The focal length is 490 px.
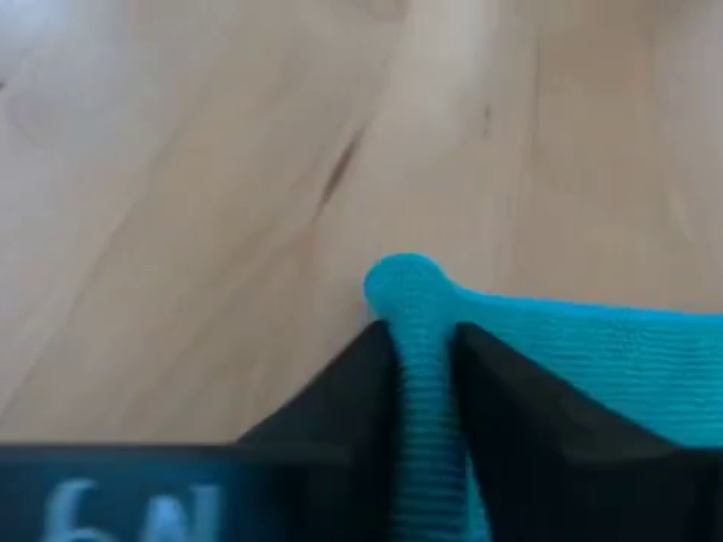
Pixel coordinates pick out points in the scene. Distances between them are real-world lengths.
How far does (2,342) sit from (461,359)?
0.279 ft

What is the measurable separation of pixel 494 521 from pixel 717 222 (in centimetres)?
10.6

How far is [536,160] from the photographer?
13.0 cm

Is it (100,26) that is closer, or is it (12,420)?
(12,420)

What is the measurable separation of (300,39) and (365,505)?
0.396ft

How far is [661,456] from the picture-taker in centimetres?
4.3

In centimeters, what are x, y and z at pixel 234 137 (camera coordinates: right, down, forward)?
(-3.0, -3.2, 11.9)

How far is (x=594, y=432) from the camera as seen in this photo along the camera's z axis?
59 millimetres

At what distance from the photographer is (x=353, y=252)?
110 mm

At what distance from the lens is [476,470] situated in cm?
9.3

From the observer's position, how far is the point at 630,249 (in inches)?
4.84

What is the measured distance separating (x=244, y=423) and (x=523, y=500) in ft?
0.16

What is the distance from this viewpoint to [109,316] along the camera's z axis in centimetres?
9.6

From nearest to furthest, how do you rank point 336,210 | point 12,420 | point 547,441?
point 547,441 → point 12,420 → point 336,210

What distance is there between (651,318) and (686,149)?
0.194 ft

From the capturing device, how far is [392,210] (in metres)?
0.12

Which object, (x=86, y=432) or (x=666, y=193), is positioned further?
(x=666, y=193)

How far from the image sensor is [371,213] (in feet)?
0.38

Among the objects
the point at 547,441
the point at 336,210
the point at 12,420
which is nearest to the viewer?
the point at 547,441

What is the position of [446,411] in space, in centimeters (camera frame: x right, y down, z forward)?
(1.7, 2.8, 9.8)

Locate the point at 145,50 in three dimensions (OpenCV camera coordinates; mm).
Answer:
(-55, -57, 127)

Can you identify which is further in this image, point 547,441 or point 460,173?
point 460,173

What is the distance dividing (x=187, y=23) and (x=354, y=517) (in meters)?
0.13
